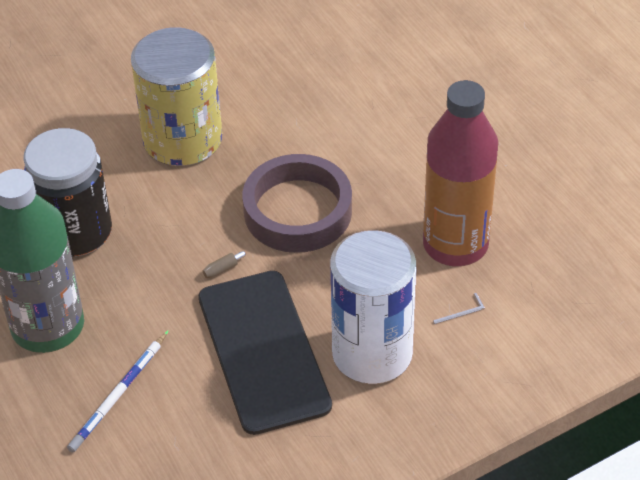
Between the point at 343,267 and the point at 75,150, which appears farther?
the point at 75,150

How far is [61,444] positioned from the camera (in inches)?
49.84

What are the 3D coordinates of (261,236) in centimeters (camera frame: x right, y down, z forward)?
(-5.1, -0.3, 139.3)

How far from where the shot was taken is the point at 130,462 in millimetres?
1254

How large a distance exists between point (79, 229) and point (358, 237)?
26.5cm

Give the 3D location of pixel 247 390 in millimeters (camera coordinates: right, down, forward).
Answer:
(-59, 121, 1287)

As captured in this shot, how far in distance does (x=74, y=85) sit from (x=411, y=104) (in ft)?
1.07

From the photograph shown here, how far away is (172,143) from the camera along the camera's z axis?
1436 mm

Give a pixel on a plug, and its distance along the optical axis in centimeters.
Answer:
(222, 264), 137.0 centimeters

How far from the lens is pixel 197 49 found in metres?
1.40

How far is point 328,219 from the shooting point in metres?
1.39

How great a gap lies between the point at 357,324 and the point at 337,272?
0.05 m

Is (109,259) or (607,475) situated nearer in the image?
(607,475)

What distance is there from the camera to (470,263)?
4.523 feet

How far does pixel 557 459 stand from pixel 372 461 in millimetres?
1003

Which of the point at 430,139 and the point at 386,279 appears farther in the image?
the point at 430,139

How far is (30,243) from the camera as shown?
1232 mm

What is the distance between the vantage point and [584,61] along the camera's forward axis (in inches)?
60.79
